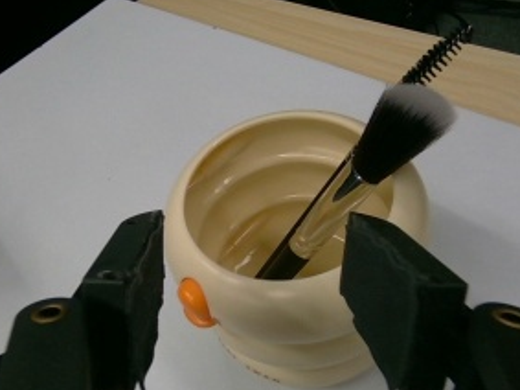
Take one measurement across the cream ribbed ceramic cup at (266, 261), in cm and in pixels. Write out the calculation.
Physical size ≈ 12.2 cm
Edge pixels: (261, 116), (271, 380)
Size in pixels = √((271 − 261)² + (380 − 116)²) = 264 px
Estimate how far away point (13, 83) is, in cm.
46.9
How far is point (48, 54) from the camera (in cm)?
48.9
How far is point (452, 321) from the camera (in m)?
0.07
